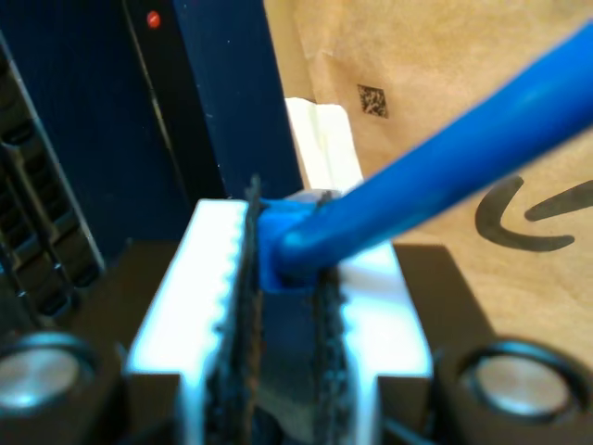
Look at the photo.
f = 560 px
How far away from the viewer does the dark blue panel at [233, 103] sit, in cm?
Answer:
45.0 cm
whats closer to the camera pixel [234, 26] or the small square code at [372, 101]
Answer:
the small square code at [372, 101]
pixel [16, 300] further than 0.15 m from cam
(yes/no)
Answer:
yes
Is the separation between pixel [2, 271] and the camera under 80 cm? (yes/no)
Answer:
yes
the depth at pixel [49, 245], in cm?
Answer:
35.8 cm
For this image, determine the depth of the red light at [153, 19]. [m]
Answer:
0.428 m
